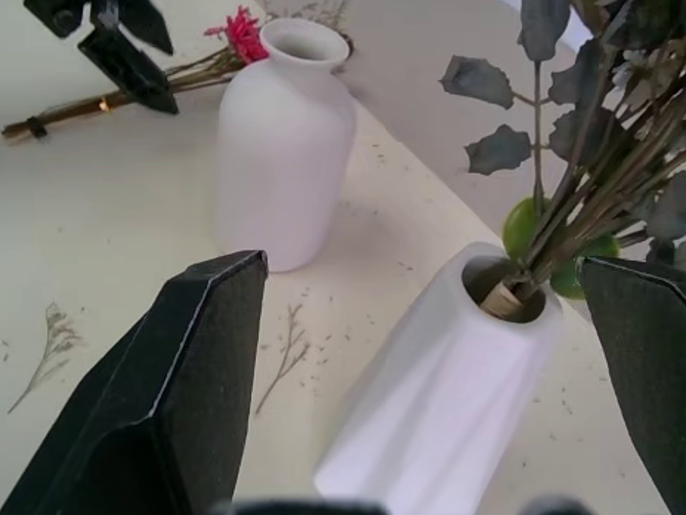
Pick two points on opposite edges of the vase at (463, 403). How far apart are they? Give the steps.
Physical size ≈ 6.0 cm
Endpoints: (373, 359), (515, 429)
Size in the image = sqrt((515 - 373)^2 + (429 - 359)^2) = 158 px
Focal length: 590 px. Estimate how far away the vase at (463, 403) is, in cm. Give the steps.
Distance = focal length * physical size / size in the image = 590 * 6.0 / 158 = 22.4 cm
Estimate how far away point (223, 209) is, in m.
0.338
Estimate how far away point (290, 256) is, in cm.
35.5
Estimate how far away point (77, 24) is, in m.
0.372
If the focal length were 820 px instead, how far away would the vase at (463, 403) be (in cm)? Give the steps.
Distance = focal length * physical size / size in the image = 820 * 6.0 / 158 = 31.1 cm
